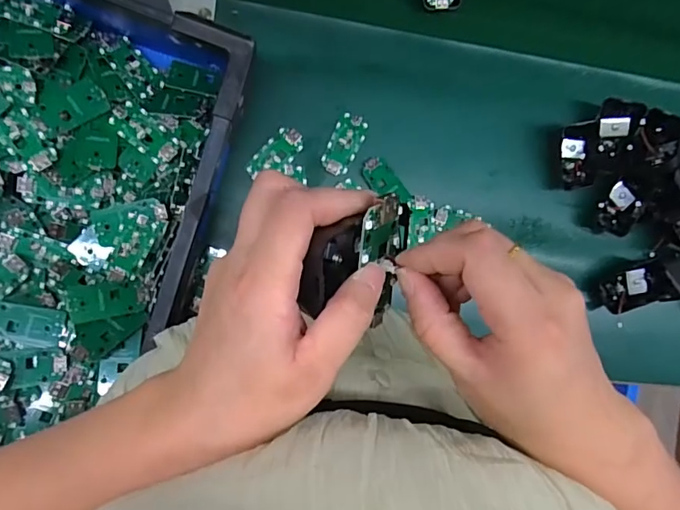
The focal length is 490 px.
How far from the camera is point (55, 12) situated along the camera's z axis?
42.1 centimetres

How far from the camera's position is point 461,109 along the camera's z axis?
20.68 inches

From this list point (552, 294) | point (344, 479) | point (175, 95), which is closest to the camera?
point (344, 479)

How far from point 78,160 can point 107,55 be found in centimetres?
10.2

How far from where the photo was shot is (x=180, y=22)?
0.394 meters

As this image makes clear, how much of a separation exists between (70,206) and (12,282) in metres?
0.079

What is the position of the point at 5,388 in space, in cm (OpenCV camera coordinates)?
(-26.9, 10.7, 39.3)

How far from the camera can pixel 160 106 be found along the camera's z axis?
0.444 meters

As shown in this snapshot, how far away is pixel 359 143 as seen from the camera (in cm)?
50.3

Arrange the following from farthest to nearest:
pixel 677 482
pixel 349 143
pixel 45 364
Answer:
1. pixel 349 143
2. pixel 45 364
3. pixel 677 482

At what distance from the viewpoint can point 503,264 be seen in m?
0.185

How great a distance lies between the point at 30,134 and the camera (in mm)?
410

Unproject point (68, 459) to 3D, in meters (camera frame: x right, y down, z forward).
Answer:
(-0.114, 0.086, 0.205)

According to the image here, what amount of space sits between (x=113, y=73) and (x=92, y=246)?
0.157 m

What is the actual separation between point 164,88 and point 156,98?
0.013 meters

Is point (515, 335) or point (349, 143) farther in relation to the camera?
point (349, 143)

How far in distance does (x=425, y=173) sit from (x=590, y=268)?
218 mm

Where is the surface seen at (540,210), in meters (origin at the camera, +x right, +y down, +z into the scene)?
(0.220, -0.049, 0.538)

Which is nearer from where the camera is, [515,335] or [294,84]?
[515,335]

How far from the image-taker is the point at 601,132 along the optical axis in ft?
1.753

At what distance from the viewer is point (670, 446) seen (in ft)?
4.871

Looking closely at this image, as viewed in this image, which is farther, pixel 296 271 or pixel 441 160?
pixel 441 160

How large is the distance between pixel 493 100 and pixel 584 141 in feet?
0.349
